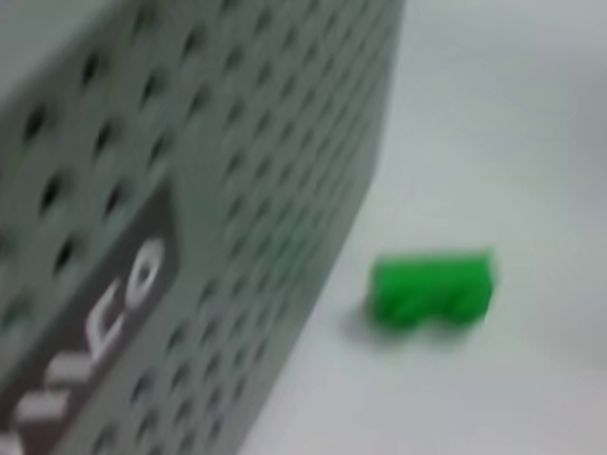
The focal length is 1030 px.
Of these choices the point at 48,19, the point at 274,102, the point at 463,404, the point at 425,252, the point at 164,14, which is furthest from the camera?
the point at 425,252

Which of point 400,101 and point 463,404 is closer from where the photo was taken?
point 463,404

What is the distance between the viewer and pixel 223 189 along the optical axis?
165 millimetres

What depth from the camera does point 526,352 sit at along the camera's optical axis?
0.27 meters

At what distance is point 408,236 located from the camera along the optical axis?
29.3 centimetres

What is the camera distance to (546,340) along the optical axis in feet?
0.89

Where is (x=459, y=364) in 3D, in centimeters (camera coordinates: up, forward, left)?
(-3.5, 26.6, -4.0)

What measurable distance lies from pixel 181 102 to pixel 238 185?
0.111ft

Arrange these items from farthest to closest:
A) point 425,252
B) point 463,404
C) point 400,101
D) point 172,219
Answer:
point 400,101 → point 425,252 → point 463,404 → point 172,219

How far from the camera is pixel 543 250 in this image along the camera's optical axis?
29.1 cm

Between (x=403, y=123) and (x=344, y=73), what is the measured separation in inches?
4.43

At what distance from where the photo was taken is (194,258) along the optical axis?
163mm

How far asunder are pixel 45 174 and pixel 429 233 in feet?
0.63

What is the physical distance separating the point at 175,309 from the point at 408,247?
13.8 cm

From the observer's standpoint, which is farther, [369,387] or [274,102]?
[369,387]

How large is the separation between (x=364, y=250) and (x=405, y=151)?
0.04 metres

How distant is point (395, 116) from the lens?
1.072 ft

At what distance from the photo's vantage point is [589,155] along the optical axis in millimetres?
317

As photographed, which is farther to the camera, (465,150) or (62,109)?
(465,150)

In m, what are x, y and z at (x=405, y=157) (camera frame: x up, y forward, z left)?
(0.022, 0.315, -0.031)

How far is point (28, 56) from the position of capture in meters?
0.09

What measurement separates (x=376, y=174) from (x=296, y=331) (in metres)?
0.08

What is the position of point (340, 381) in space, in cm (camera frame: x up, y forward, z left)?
(-3.8, 26.1, -0.9)
